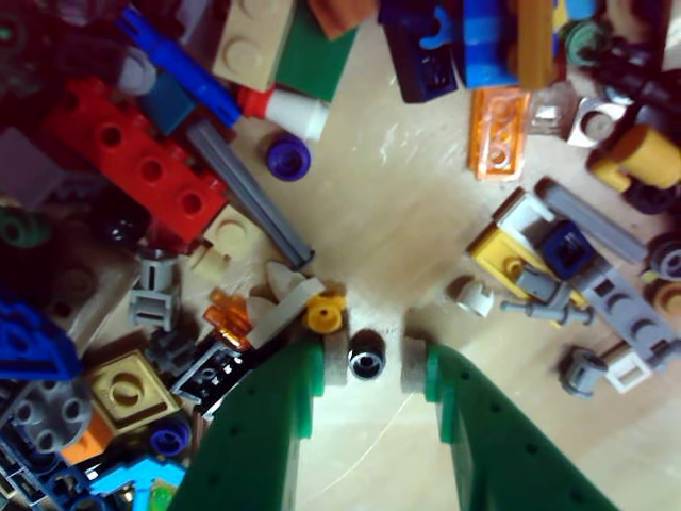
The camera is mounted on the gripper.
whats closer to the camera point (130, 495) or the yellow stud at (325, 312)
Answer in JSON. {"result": "yellow stud at (325, 312)"}
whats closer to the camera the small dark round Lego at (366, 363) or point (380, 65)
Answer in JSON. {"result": "point (380, 65)"}
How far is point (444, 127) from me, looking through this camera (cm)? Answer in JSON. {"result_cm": 11.6}
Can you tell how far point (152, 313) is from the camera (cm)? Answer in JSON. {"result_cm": 12.7}
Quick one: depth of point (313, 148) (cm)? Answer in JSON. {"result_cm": 11.9}
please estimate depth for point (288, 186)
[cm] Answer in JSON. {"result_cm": 12.4}
